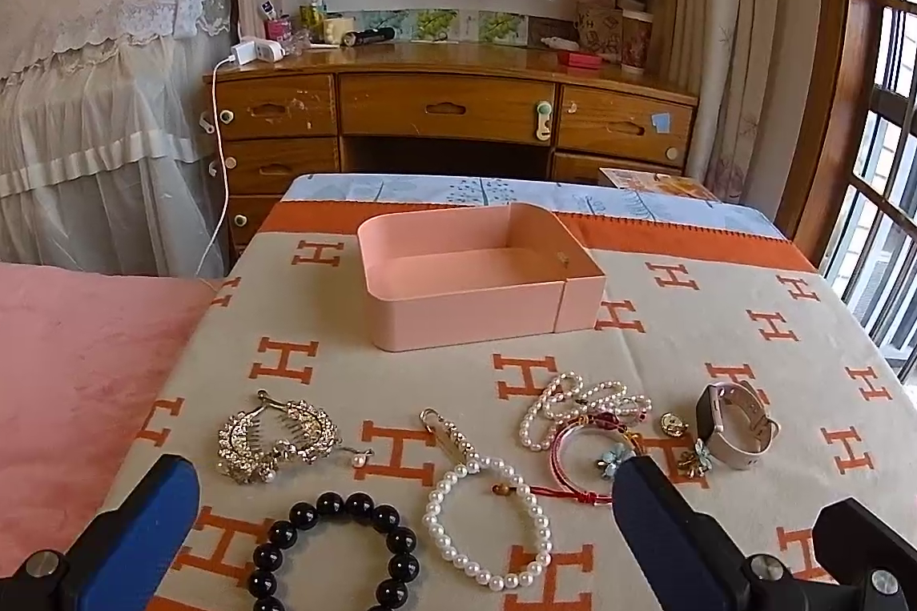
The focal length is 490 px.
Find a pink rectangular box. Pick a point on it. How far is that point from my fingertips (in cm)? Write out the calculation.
Where the fingertips would meet: at (399, 449), depth ≈ 13.1 cm
Pink rectangular box: at (449, 274), depth ≈ 43.1 cm
Ahead = object depth - fingertip depth = 43.1 - 13.1 = 30.0 cm
Right of the fingertips ≈ 4.4 cm
Down from the fingertips ≈ -7.6 cm
Straight-line distance = sqrt(ahead^2 + right^2 + down^2) = sqrt(30.0^2 + 4.4^2 + (-7.6)^2) = 31.3 cm
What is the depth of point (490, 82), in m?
0.97
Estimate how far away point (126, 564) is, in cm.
7.3
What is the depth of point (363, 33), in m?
1.27
